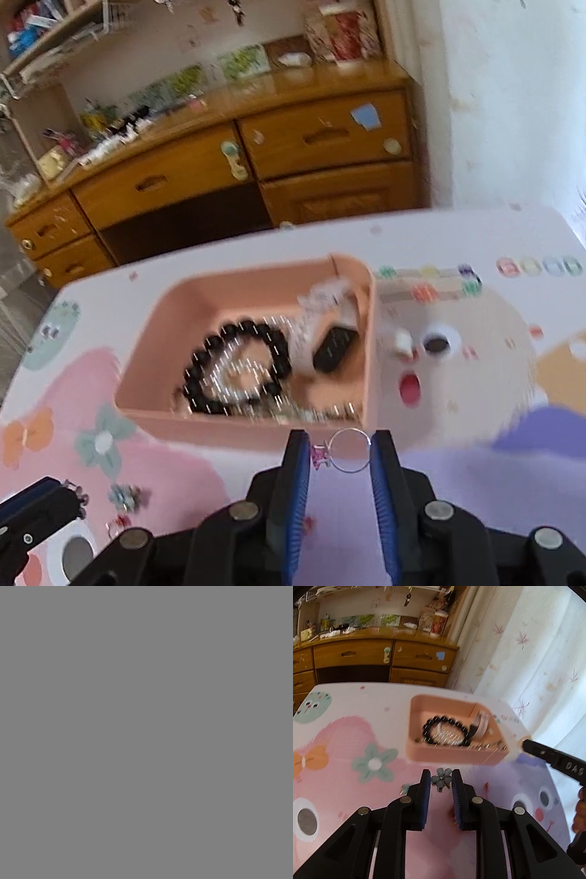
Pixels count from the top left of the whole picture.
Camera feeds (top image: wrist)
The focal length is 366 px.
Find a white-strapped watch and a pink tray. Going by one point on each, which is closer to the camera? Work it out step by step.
White-strapped watch: pixel (332, 339), depth: about 25.6 cm
Pink tray: pixel (242, 429), depth: about 19.4 cm
Comparison: 19.4 < 25.6
Closer to the camera: pink tray
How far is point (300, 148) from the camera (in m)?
0.66
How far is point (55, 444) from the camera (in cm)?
25.9
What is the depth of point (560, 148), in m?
0.28
